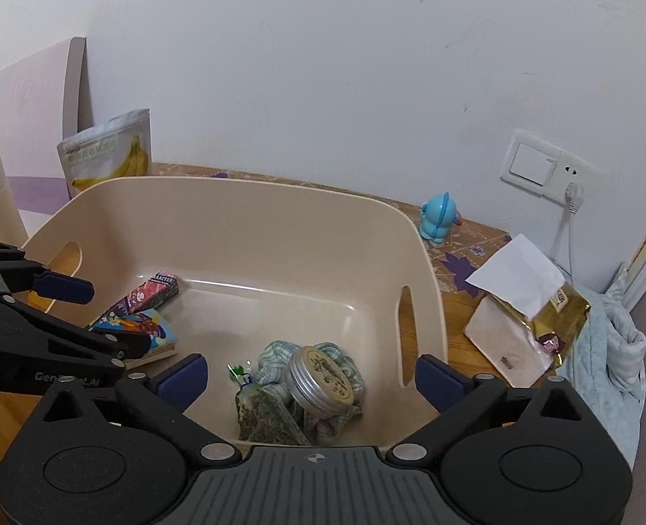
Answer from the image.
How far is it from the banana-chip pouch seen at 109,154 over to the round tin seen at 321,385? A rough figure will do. Approximately 14 inches
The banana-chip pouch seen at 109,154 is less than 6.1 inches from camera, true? Nope
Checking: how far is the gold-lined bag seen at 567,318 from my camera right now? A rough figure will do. Approximately 10 inches
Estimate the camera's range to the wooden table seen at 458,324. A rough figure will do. Approximately 13 inches
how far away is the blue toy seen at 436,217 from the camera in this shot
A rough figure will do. Approximately 16 inches
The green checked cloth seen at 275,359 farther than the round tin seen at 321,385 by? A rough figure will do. Approximately 2 inches
